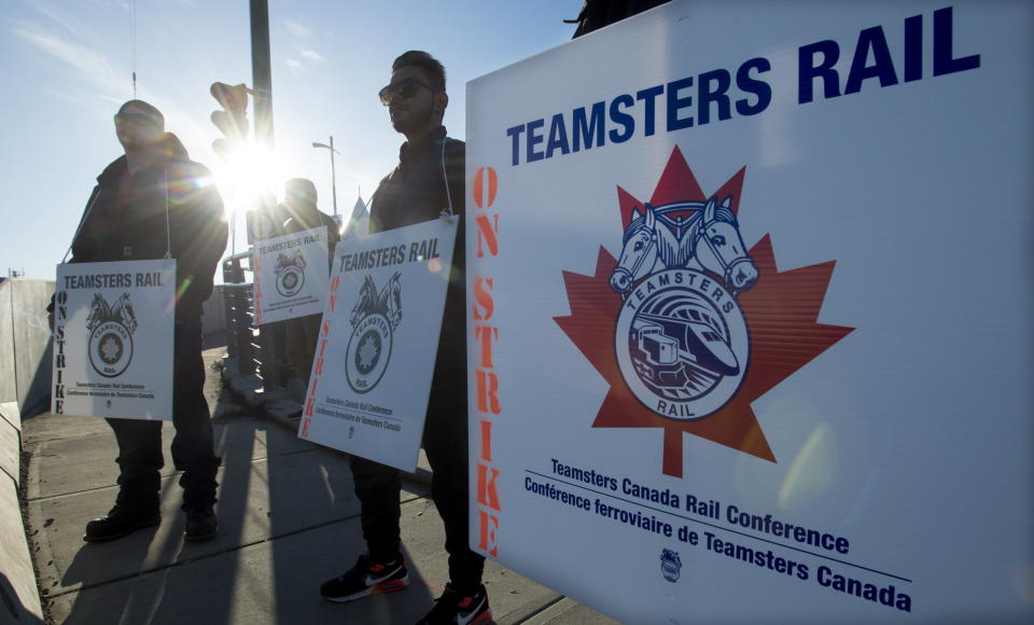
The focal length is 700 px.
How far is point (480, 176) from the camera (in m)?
1.605
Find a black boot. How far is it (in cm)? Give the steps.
Pixel: (199, 500)
Endpoints: (199, 540), (200, 462)
Size in pixels = √((200 - 199)² + (540 - 462)²) = 78 px
Real size ≈ 30.8 cm
Distance = focal length × real size / size in pixels = 700 × 30.8 / 78 = 276.4 cm
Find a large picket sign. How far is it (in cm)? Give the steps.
Pixel: (380, 343)
Endpoints: (354, 453), (406, 226)
Size in pixels = √((406 - 354)² + (453 - 226)²) = 233 px
Real size ≈ 62.6 cm
Distance = focal length × real size / size in pixels = 700 × 62.6 / 233 = 188.1 cm
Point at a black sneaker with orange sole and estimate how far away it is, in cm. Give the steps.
Pixel: (367, 580)
Endpoints: (320, 593), (408, 569)
Size in pixels = √((408 - 320)² + (593 - 569)²) = 91 px
Real size ≈ 29.7 cm
Distance = focal length × real size / size in pixels = 700 × 29.7 / 91 = 228.5 cm
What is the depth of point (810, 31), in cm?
114.5
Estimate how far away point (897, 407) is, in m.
1.089
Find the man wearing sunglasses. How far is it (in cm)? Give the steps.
Pixel: (197, 242)
Endpoints: (149, 103), (184, 537)
Size in pixels = √((184 - 149)² + (537 - 103)²) = 435 px
Real size ≈ 175.1 cm
Distance = focal length × real size / size in pixels = 700 × 175.1 / 435 = 281.8 cm
